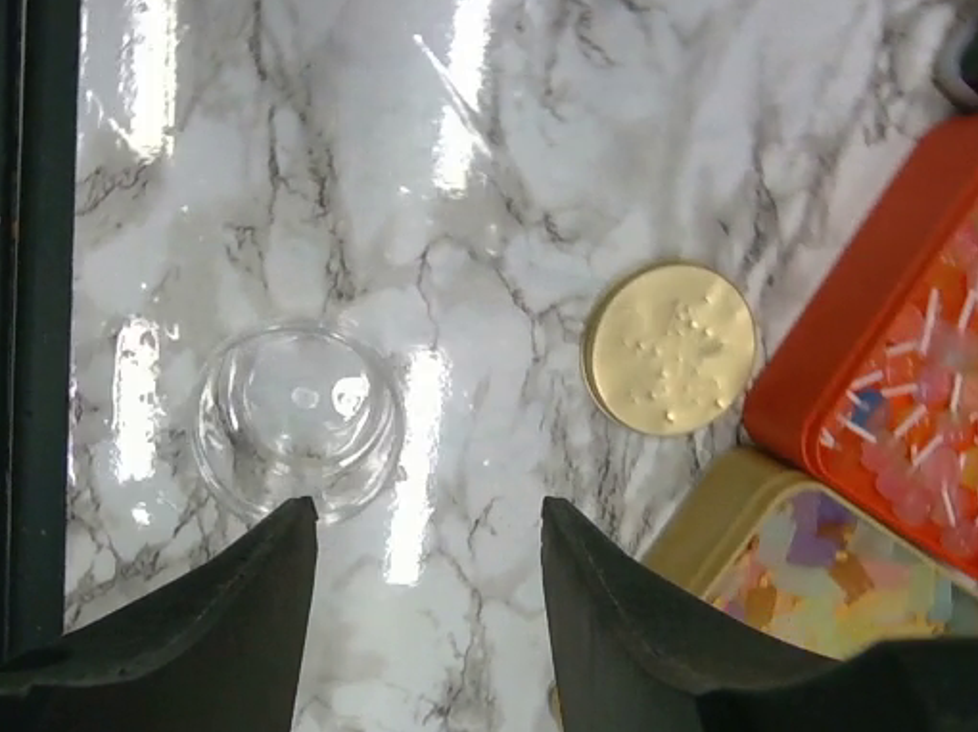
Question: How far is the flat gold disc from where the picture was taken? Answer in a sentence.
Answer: The photo places the flat gold disc at a depth of 35.4cm.

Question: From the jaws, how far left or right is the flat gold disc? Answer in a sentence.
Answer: The lateral move that lines the hand up with the flat gold disc is 10.6cm to the right.

